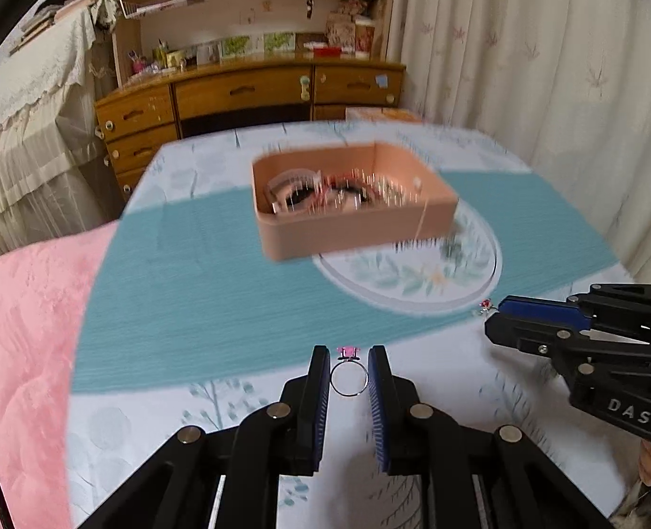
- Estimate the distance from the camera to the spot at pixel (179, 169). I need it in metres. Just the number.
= 0.373
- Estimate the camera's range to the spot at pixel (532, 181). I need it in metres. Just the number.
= 0.398
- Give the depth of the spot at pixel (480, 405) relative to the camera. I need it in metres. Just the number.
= 0.159
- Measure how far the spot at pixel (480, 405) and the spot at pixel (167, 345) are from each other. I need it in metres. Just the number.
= 0.226
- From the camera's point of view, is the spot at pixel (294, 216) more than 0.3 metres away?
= no
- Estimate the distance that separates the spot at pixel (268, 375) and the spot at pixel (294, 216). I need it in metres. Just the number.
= 0.116
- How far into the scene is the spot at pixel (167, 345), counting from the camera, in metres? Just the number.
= 0.188
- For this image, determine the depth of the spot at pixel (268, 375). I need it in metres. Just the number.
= 0.177
